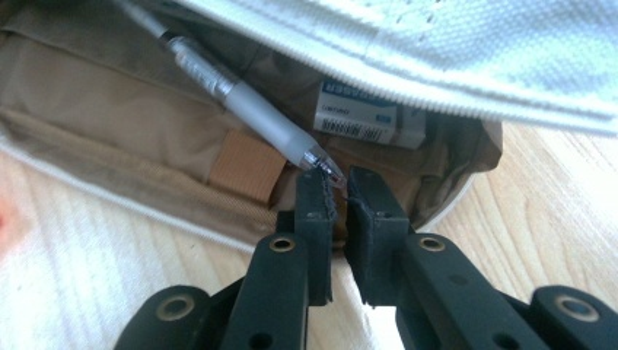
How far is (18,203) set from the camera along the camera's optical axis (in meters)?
0.125

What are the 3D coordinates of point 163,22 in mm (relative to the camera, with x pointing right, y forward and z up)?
(-67, 145, 70)

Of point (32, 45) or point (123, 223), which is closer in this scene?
point (123, 223)

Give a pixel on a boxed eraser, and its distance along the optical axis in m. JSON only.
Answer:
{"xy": [365, 118], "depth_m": 0.124}

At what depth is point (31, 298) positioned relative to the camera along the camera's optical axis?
0.112 metres

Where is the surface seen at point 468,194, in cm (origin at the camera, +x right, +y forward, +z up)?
(6.7, 13.2, -0.8)

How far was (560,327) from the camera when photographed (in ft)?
0.156

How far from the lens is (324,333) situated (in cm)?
11.1

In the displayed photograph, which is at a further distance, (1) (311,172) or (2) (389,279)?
(1) (311,172)

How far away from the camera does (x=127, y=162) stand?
0.428 feet

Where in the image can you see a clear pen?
(249, 110)

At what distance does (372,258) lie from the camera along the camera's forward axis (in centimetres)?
6.9

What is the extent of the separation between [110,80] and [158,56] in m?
0.024

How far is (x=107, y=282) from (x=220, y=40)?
0.112 metres

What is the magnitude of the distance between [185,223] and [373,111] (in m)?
0.086

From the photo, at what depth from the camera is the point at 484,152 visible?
98 mm

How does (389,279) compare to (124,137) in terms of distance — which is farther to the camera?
(124,137)

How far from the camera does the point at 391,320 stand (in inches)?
4.45

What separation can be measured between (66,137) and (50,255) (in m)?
0.049
